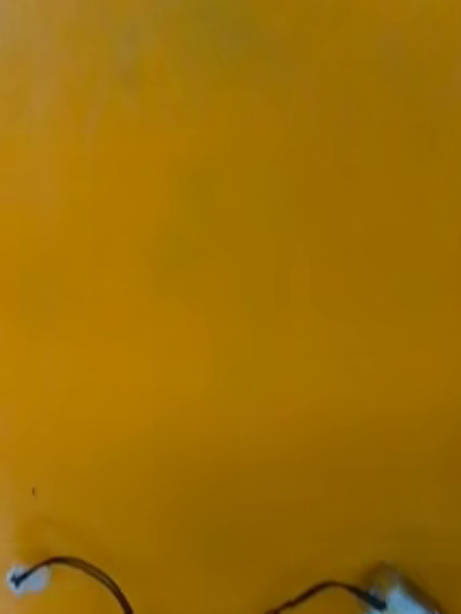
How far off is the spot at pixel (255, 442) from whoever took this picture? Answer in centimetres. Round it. 18 cm
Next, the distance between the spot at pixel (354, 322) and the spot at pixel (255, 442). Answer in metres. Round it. 0.03 m
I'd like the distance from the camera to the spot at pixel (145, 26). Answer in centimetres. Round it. 15 cm
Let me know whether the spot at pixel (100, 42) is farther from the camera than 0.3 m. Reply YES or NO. NO
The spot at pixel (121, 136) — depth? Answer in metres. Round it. 0.16 m
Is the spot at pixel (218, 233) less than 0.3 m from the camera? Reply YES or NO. YES
